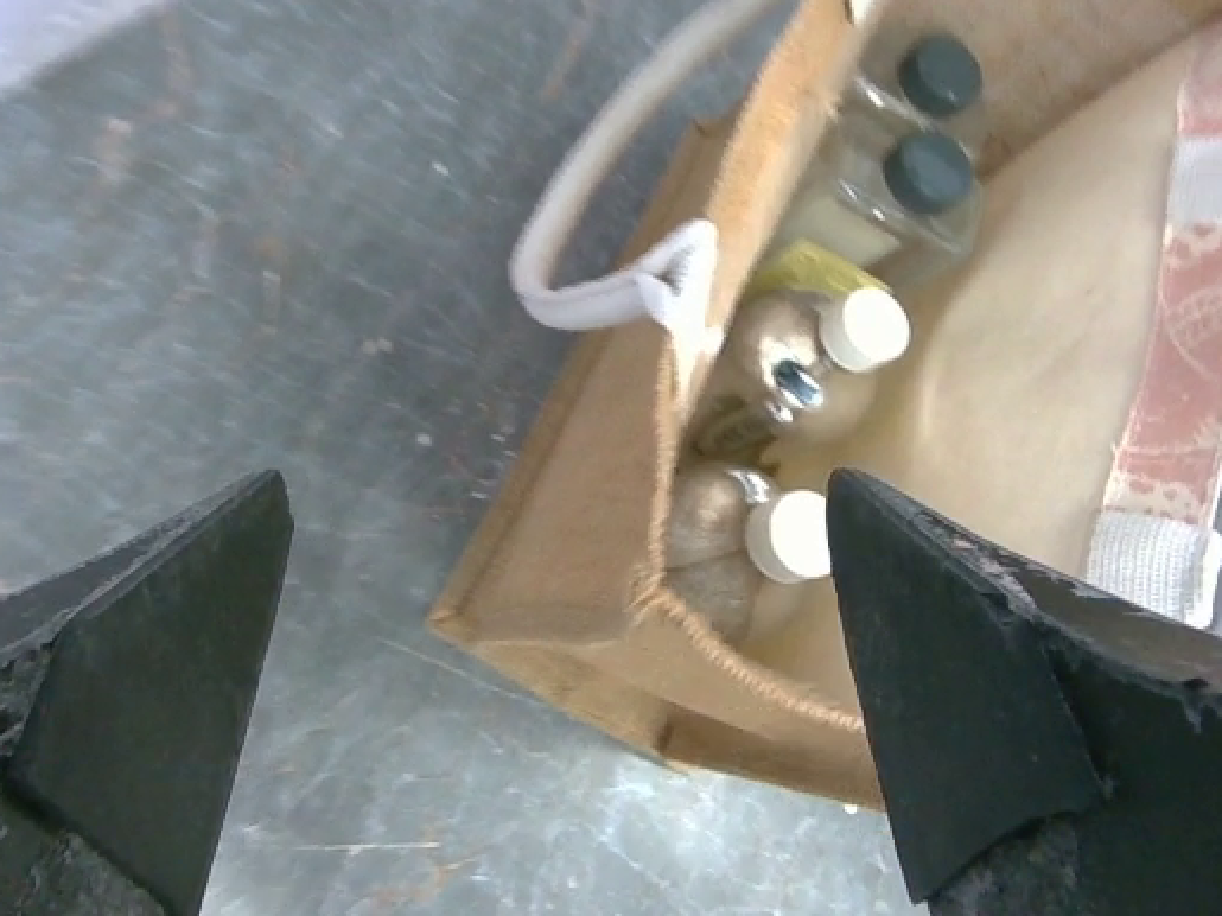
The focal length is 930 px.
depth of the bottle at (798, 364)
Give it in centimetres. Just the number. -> 39.1
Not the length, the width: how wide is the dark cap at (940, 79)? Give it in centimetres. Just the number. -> 3.4
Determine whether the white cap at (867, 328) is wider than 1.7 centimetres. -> yes
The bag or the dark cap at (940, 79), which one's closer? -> bag
